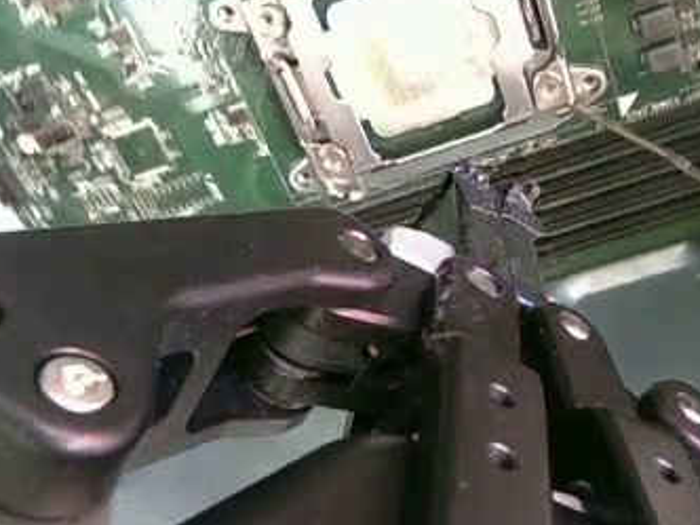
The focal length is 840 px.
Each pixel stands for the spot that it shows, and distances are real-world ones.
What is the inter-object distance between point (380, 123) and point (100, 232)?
0.168 metres

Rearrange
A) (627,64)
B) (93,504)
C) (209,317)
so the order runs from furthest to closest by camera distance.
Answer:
(627,64) → (209,317) → (93,504)

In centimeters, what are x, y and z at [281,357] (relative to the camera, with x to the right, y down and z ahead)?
(-0.9, 1.2, 10.9)

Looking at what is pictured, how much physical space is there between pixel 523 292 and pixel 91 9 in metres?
0.174

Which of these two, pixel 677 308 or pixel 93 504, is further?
pixel 677 308

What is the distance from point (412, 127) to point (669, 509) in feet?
0.590

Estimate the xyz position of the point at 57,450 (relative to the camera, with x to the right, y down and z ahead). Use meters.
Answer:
(-0.022, 0.014, 0.066)

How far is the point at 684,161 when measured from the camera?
0.252 m

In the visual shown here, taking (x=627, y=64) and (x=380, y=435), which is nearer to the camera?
(x=380, y=435)

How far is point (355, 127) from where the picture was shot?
25.2 centimetres

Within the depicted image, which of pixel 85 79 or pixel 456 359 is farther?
pixel 85 79

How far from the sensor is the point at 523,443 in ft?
0.281

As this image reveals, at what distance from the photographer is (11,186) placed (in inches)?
10.91

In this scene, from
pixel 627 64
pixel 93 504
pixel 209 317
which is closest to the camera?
pixel 93 504

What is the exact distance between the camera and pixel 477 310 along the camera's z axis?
116 millimetres

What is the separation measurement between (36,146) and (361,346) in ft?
0.614

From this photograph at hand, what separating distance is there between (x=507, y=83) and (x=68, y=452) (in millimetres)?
198

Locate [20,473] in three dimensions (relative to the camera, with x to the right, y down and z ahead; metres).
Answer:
(-0.026, 0.017, 0.067)

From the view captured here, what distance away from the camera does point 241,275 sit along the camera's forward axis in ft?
0.317

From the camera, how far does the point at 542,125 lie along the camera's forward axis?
25.2 centimetres

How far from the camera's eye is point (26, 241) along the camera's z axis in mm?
84

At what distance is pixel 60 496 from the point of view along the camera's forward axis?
0.226ft

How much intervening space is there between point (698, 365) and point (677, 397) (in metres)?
0.125
